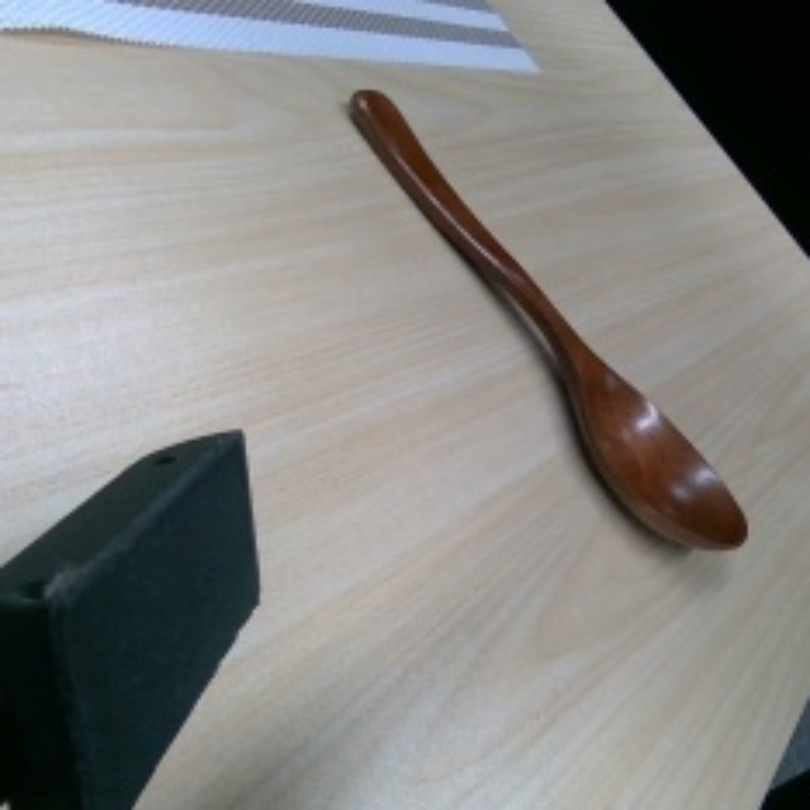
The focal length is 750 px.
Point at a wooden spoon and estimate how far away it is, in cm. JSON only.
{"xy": [655, 469], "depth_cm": 21.5}
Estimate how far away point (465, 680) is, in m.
0.16
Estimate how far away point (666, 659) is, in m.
0.20
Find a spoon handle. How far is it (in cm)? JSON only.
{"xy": [379, 119], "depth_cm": 23.5}
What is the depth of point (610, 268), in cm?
29.2
